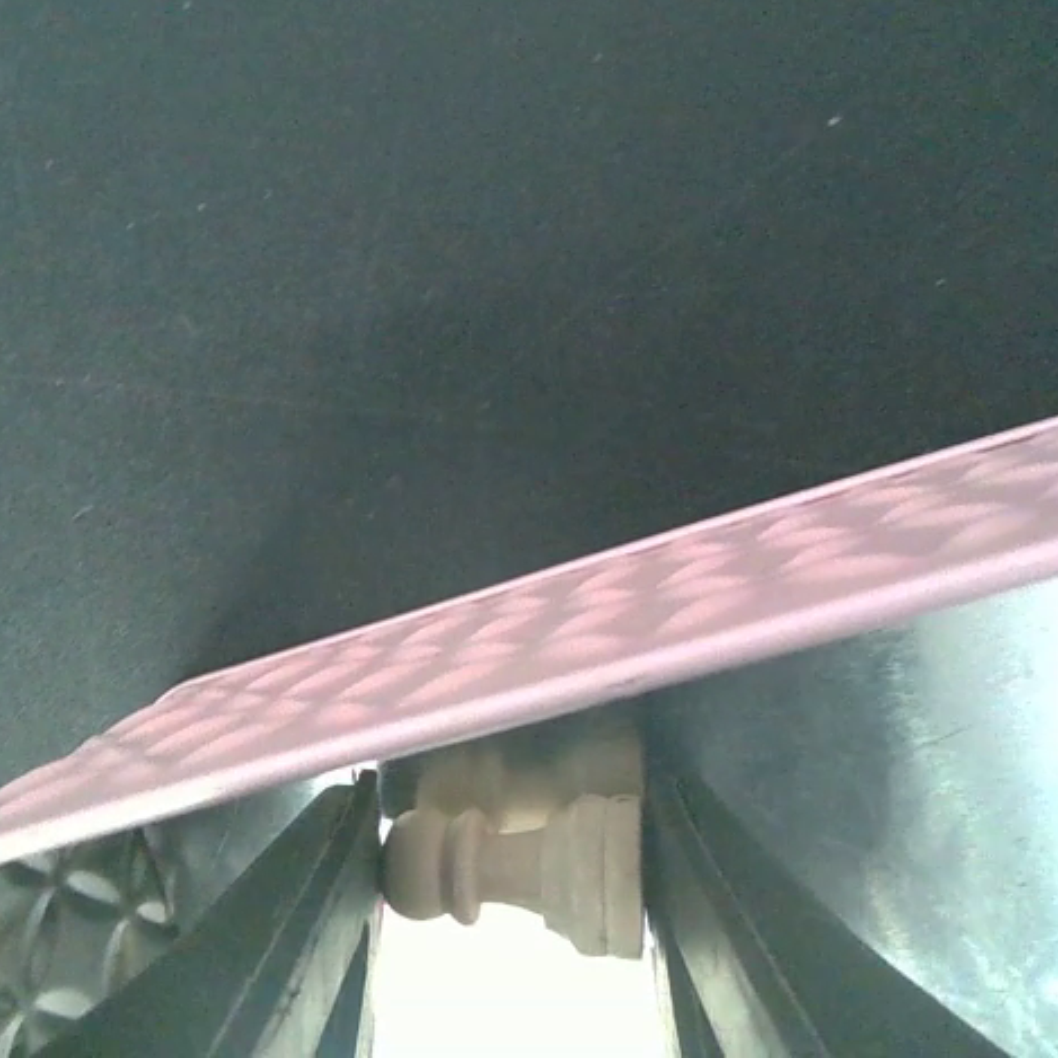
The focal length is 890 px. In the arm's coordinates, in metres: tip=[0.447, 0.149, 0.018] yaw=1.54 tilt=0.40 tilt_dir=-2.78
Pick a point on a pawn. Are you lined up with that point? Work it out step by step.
Pawn: at (571, 871)
Where the gripper would land: (515, 826)
Gap right in the picture ≈ 0.007 m
Gap up in the picture ≈ -0.002 m
Picture right, in the arm's axes = (cos(yaw), sin(yaw)) = (cos(1.54), sin(1.54)) = (0.031, 1.000)
Picture up, in the arm's axes = (-sin(yaw), cos(yaw)) = (-1.000, 0.031)
Move = gap right × picture right + gap up × picture up = 0.007 × (0.031, 1.000) + (-0.002) × (-1.000, 0.031) = (0.002, 0.007) m
Goal = tip + move = (0.447, 0.149) + (0.002, 0.007) = (0.449, 0.156) m
Length of the move = √(0.002² + 0.007²) = 0.007 m
Lined up (within 0.02 m)? 0.007 < 0.02, so yes
